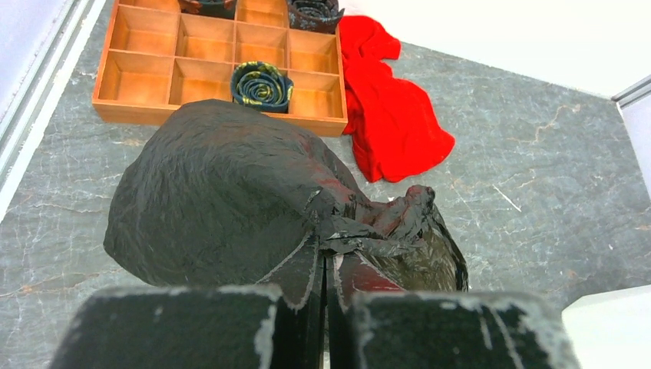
From where this photo was taken, how far away is the bag @ (223, 191)? If something is missing from the image, reply 'can't see it'.
Estimated at 17.1 cm.
